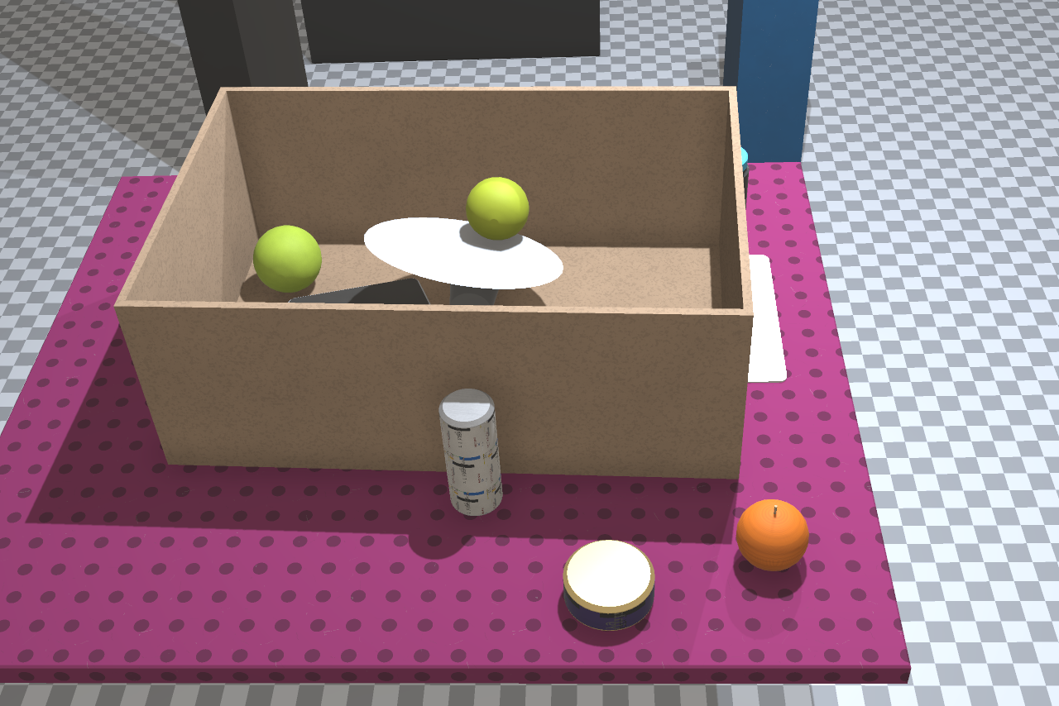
Along the viewing direction, how far away is the can @ (609, 584)? 1.2 meters
does the camera sit more than 3 meters from the plate @ (462, 254) no
quick q: the surface at (711, 345) farther from cam than the surface at (146, 231)? no
